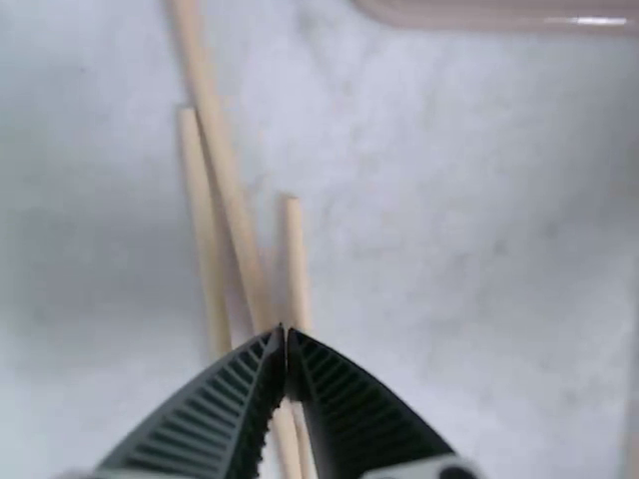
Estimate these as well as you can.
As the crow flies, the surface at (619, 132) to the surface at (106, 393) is 7.2 inches.
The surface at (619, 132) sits 5.1 inches from the camera.
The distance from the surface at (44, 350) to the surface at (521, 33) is 7.0 inches.
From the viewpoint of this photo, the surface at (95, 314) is 5.9 inches away.
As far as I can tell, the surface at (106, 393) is 6.3 inches from the camera.
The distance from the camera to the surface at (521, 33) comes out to 4.8 inches.
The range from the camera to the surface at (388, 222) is 5.5 inches.
